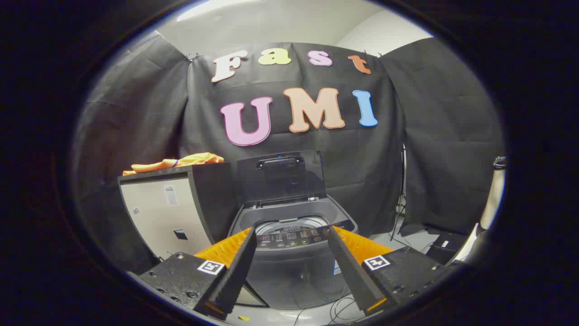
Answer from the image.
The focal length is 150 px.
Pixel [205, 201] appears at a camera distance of 337mm.
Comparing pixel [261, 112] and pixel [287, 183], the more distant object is pixel [261, 112].
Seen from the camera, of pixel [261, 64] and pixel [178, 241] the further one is pixel [261, 64].
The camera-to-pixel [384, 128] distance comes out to 818mm.
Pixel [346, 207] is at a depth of 853mm.
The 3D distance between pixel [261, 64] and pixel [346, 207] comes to 1189mm.
